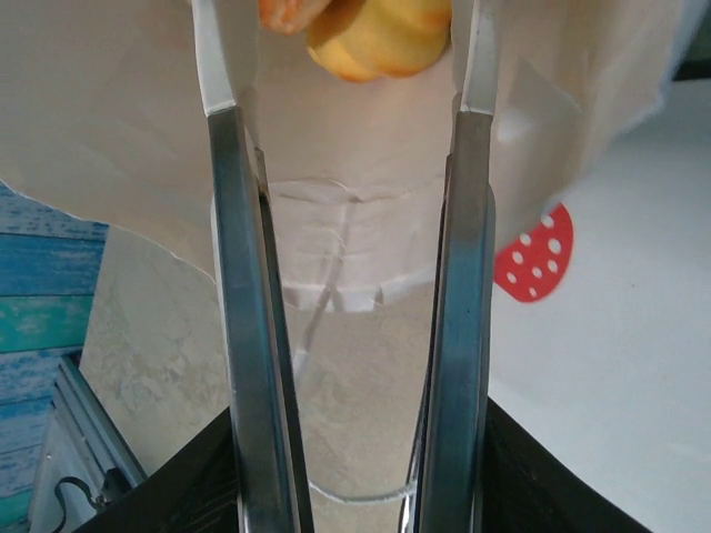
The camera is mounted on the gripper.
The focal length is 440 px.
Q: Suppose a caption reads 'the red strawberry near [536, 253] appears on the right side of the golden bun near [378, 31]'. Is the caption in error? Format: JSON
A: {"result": "no"}
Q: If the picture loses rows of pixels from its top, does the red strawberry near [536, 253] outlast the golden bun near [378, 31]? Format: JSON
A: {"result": "yes"}
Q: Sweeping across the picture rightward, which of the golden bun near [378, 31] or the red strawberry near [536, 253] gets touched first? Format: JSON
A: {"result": "the golden bun"}
